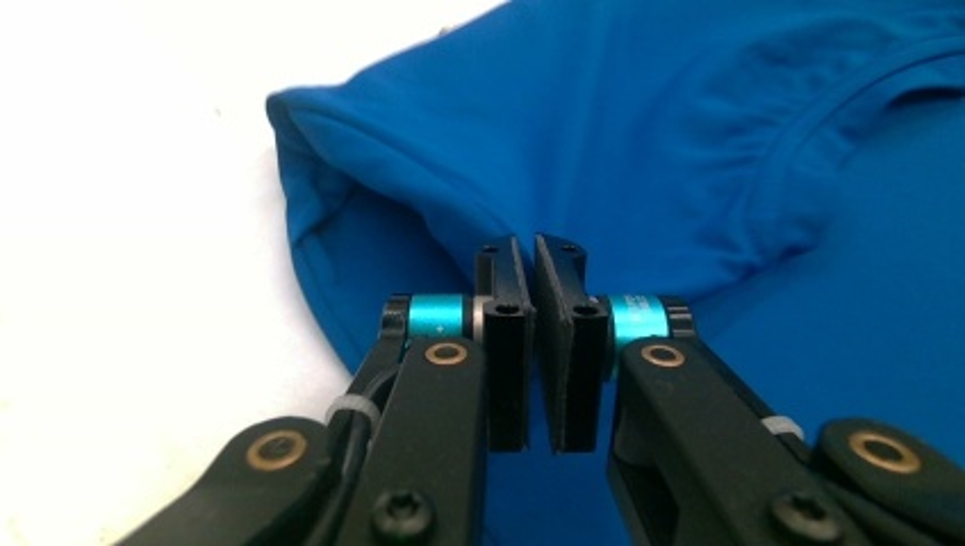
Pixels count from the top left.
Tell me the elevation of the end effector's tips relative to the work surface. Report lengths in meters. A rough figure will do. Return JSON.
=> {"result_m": 0.03}
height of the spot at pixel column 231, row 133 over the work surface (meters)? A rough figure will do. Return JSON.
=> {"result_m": 0.00}
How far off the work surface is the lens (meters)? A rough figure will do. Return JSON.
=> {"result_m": 0.13}
